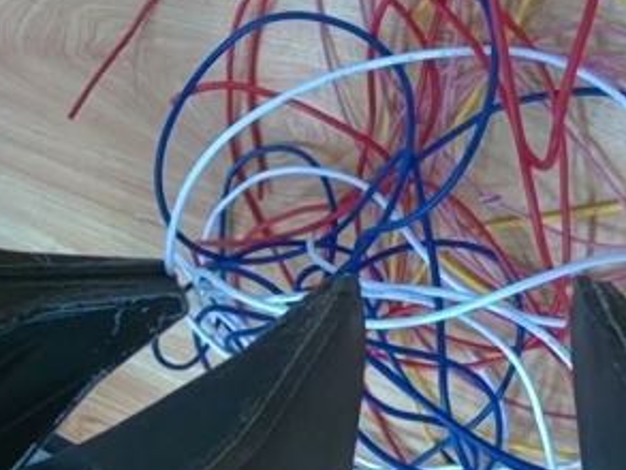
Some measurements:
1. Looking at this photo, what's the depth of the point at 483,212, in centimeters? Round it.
Approximately 24 cm.
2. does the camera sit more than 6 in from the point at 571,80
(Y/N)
Y
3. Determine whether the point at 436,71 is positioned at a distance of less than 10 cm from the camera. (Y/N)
N
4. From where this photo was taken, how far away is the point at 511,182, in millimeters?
The camera is 228 mm from the point at 511,182.
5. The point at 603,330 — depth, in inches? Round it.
The point at 603,330 sits about 4 in away.
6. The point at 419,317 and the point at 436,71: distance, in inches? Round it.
Around 3 in.
